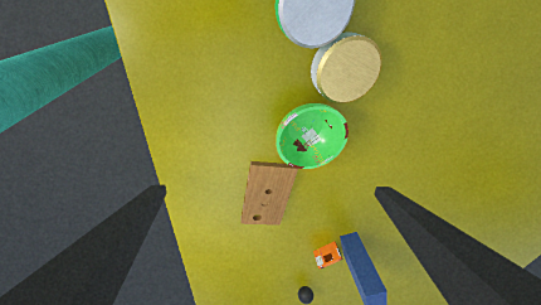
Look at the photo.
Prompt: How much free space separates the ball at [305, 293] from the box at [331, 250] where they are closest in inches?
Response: Approx. 6.1 inches.

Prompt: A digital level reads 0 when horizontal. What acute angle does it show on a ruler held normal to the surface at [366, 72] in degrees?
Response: Approx. 90°.

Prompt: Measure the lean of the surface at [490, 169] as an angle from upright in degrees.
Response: Approx. 90°.

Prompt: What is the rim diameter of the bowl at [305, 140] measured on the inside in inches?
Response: Approx. 3.8 inches.

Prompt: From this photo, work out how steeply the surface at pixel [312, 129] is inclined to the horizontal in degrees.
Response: Approx. 1°.

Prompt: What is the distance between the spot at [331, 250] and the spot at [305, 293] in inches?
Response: Approx. 7.7 inches.

